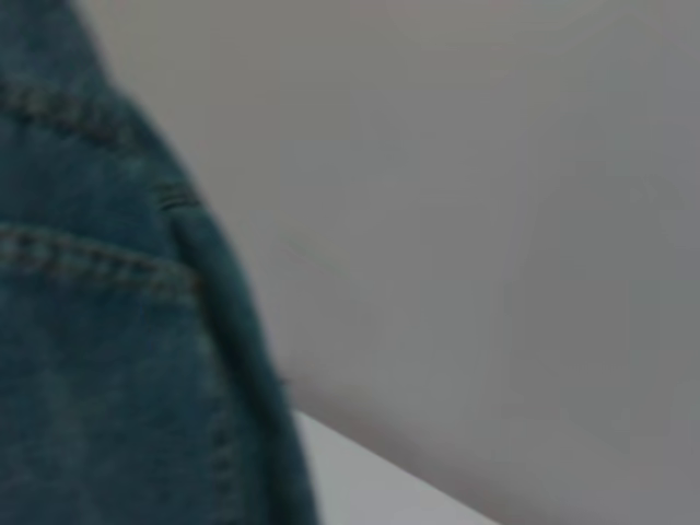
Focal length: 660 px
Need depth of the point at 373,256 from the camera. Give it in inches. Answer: Approx. 16.7 inches
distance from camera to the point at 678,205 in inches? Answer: Approx. 12.5 inches
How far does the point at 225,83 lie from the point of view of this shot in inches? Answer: Approx. 18.9 inches
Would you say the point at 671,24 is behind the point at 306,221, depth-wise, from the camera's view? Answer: No
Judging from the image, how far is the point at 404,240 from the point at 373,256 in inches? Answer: Approx. 1.0 inches
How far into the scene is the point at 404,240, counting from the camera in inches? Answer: Approx. 16.1 inches
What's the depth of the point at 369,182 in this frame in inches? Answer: Approx. 16.5 inches
